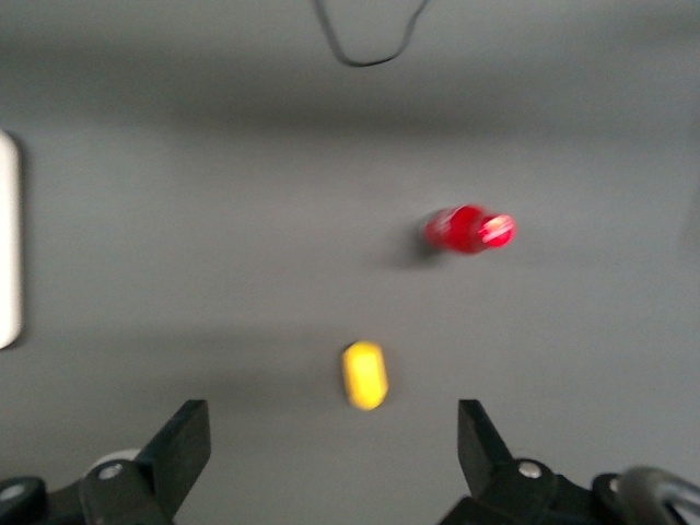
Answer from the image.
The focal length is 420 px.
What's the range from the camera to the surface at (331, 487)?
554 mm
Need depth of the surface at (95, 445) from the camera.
525 mm
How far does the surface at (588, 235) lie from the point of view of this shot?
558 mm
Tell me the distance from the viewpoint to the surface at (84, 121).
497 mm
